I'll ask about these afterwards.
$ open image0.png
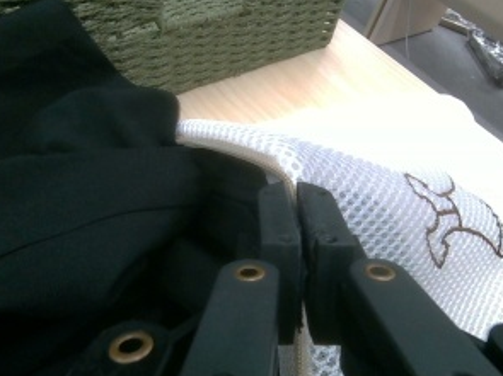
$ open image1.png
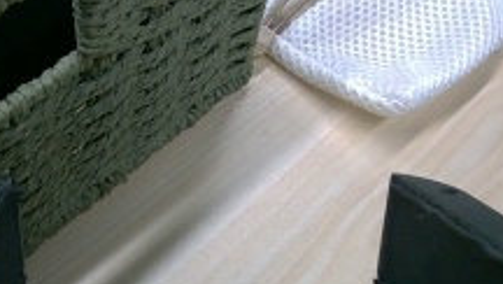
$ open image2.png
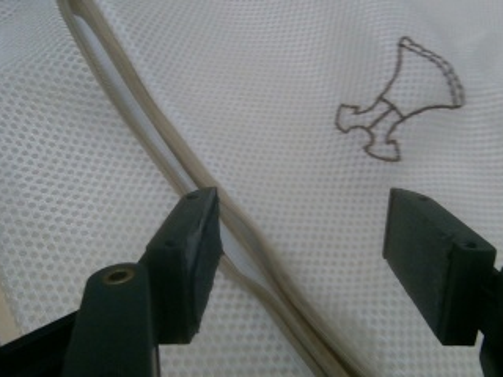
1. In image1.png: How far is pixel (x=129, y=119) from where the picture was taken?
Roughly 0.168 metres.
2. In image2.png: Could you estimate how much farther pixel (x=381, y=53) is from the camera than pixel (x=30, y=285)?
Roughly 0.059 metres.
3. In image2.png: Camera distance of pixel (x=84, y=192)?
Roughly 0.160 metres.
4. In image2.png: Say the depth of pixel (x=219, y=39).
Roughly 0.213 metres.
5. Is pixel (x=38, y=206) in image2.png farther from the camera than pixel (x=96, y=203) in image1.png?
Nope.
